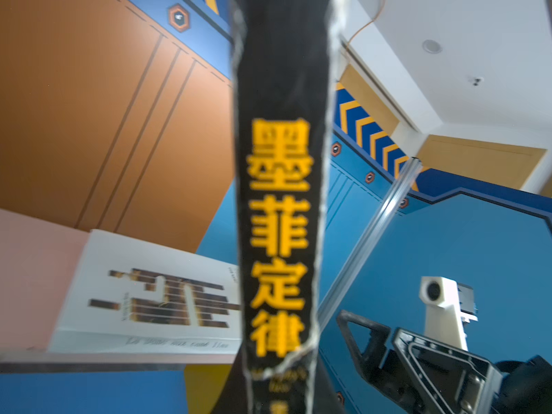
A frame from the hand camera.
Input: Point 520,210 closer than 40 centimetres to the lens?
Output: No
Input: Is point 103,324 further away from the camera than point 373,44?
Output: No
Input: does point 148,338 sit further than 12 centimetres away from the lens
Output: Yes
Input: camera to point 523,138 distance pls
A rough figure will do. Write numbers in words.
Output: One hundred ninety-three centimetres
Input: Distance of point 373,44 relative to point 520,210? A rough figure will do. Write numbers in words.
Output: One hundred ninety centimetres
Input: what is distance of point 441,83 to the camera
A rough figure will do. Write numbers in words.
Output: Two hundred three centimetres
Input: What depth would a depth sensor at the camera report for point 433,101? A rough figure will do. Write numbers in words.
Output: Two hundred thirty-one centimetres
